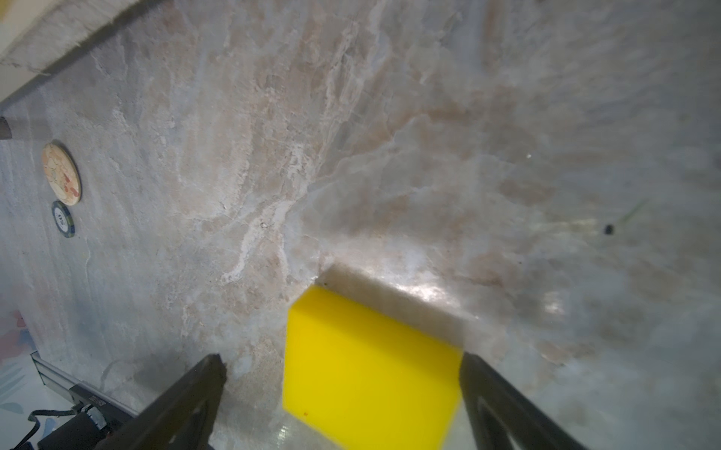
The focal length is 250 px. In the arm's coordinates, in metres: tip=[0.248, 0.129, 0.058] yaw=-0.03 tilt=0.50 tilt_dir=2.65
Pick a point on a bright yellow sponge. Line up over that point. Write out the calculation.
Bright yellow sponge: pixel (371, 388)
Where the gripper would land: (364, 325)
Error right in the image: about 0.006 m
Error up in the image: about -0.026 m
Image right, in the arm's axes = (cos(yaw), sin(yaw)) = (cos(-0.03), sin(-0.03)) = (1.000, -0.030)
Image up, in the arm's axes = (-sin(yaw), cos(yaw)) = (0.030, 1.000)
Move = error right * image right + error up * image up = 0.006 * (1.000, -0.030) + (-0.026) * (0.030, 1.000) = (0.005, -0.026) m
Goal = tip + move = (0.248, 0.129) + (0.005, -0.026) = (0.253, 0.103) m
Distance to move = sqrt(0.005^2 + (-0.026)^2) = 0.026 m
Lined up already (within 0.02 m)? 0.026 >= 0.02, so no
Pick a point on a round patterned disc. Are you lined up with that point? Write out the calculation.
Round patterned disc: pixel (61, 172)
Where the gripper would land: (364, 325)
Error right in the image: about -0.319 m
Error up in the image: about 0.058 m
Image right, in the arm's axes = (cos(yaw), sin(yaw)) = (cos(-0.03), sin(-0.03)) = (1.000, -0.030)
Image up, in the arm's axes = (-sin(yaw), cos(yaw)) = (0.030, 1.000)
Move = error right * image right + error up * image up = -0.319 * (1.000, -0.030) + 0.058 * (0.030, 1.000) = (-0.317, 0.068) m
Goal = tip + move = (0.248, 0.129) + (-0.317, 0.068) = (-0.069, 0.197) m
Distance to move = sqrt((-0.317)^2 + 0.068^2) = 0.324 m
Lined up (within 0.02 m)? 0.324 >= 0.02, so no
